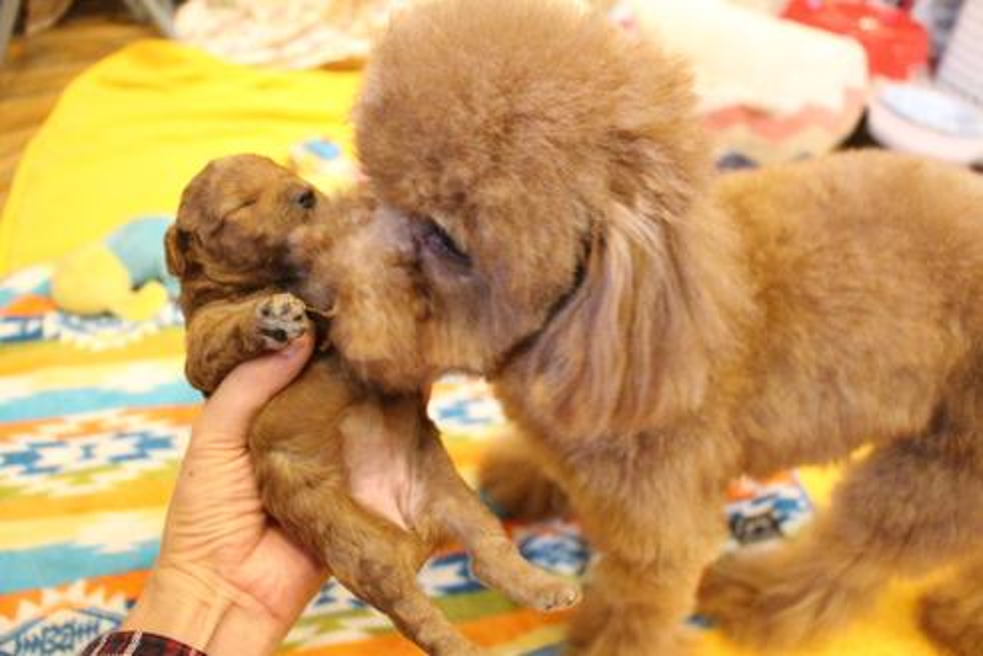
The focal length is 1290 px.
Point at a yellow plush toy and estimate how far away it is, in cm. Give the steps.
Pixel: (118, 275)
Opposite edges: (52, 299), (162, 255)
Size in the image = sqrt((162 - 52)^2 + (299 - 255)^2) = 118 px
Real size ≈ 8.0 cm
Distance from the camera = focal length * real size / size in the image = 1290 * 8.0 / 118 = 87.5 cm
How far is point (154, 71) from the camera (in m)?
1.152
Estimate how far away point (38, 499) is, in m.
0.747
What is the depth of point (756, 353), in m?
0.599
